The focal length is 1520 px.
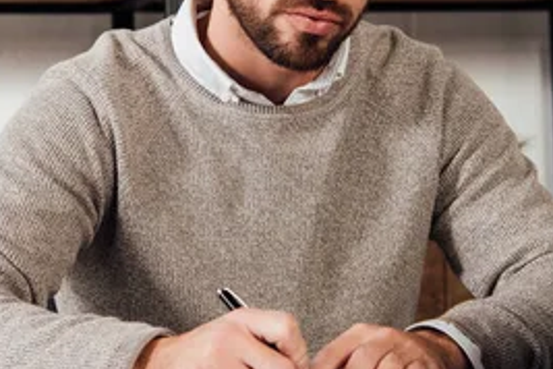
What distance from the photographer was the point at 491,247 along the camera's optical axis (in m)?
1.70

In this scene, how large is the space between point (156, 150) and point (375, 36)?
0.37 meters

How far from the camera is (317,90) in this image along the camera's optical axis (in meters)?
1.75

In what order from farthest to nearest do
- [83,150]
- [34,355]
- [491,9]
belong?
[491,9] → [83,150] → [34,355]

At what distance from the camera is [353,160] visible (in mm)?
1751

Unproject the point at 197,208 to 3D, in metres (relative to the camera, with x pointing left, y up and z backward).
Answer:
(0.09, -0.03, -1.65)

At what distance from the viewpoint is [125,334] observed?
1.24 metres

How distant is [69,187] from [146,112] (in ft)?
0.51

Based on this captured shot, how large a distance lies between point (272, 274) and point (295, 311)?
0.05 m

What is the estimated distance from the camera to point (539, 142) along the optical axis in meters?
3.09

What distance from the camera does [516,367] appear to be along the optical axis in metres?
1.44

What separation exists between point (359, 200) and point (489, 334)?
0.35m

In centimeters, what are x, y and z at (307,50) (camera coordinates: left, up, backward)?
(-3, 15, -168)

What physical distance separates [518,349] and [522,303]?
0.07 metres

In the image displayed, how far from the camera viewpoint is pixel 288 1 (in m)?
1.65

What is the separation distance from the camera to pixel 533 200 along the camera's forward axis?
1.71 m

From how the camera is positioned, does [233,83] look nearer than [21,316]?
No

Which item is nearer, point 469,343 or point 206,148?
point 469,343

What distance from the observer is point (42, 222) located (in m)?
1.50

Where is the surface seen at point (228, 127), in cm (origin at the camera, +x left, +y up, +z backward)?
(5, 6, -169)

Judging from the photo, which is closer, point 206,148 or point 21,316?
point 21,316

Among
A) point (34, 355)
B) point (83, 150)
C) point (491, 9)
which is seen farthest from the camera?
point (491, 9)

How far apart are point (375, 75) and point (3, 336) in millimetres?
698
